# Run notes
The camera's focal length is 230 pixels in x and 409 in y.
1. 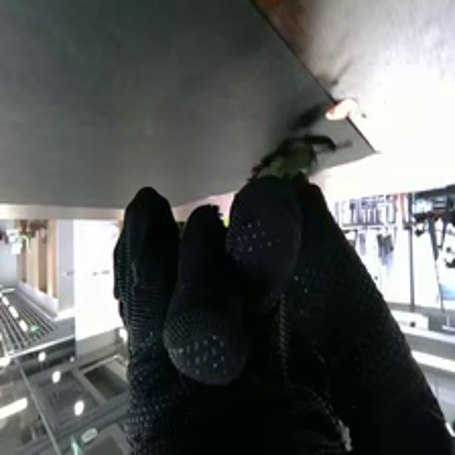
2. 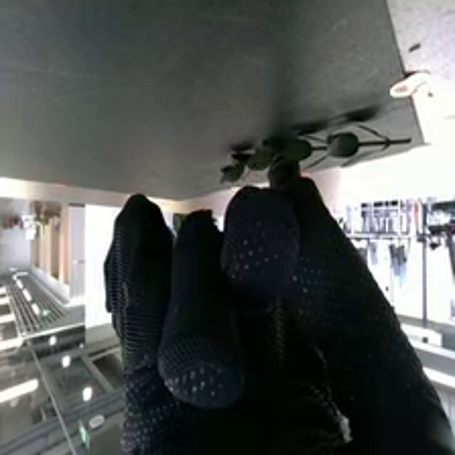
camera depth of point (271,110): 10 cm
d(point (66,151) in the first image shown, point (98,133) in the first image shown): 3 cm
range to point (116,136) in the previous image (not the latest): 11 cm
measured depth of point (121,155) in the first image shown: 13 cm
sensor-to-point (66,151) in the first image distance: 12 cm
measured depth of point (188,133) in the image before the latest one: 11 cm
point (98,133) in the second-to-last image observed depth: 11 cm
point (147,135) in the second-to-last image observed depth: 11 cm
